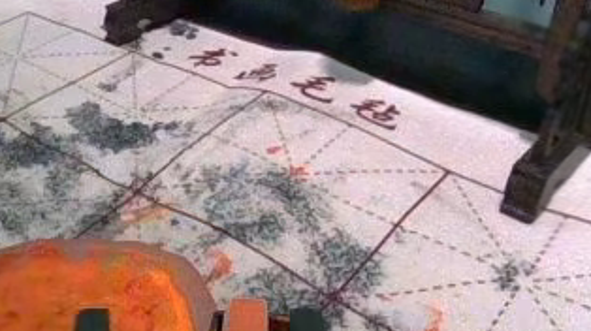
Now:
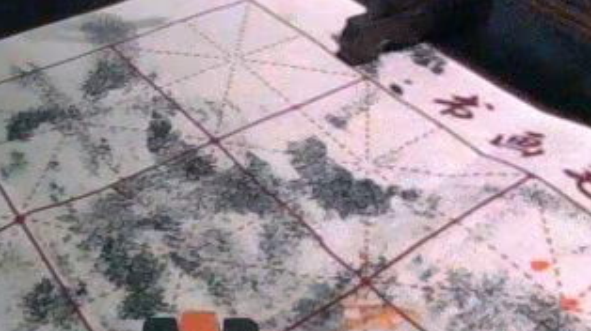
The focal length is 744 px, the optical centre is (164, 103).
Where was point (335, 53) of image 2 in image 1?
[105, 38]
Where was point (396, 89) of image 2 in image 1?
[157, 55]
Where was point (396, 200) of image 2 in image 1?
[160, 132]
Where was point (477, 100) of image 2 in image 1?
[224, 51]
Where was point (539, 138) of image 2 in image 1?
[273, 67]
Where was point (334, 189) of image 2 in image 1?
[107, 134]
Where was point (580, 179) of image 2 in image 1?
[304, 87]
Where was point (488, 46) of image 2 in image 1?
[231, 12]
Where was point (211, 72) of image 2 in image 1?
out of view
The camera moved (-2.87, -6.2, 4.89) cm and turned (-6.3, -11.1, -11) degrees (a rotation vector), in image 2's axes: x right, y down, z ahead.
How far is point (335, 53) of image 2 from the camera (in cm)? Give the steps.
In image 1: (105, 38)
Lens distortion: small
Without the rotation = (105, 38) rotated by (6.3, 11.1, 11) degrees = (271, -42)
Parallax in y = -42 - 53 = -95 px
Pixels from centre = -42 - 103 = -145 px
Depth = (focal length * move down - pixels from centre * move ahead) / parallax = (744 * (-6.2) - (-145) * 4.89) / (-95) = (-4612.8 - (-709.05)) / (-95) = -3903.75 / (-95) = 41.1 cm
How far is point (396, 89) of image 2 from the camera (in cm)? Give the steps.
In image 1: (157, 55)
Lens distortion: small
Without the rotation = (157, 55) rotated by (6.3, 11.1, 11) degrees = (321, -16)
Parallax in y = -16 - 89 = -105 px
Pixels from centre = -16 - 103 = -119 px
Depth = (focal length * move down - pixels from centre * move ahead) / parallax = (744 * (-6.2) - (-119) * 4.89) / (-105) = (-4612.8 - (-581.91)) / (-105) = -4030.89 / (-105) = 38.4 cm
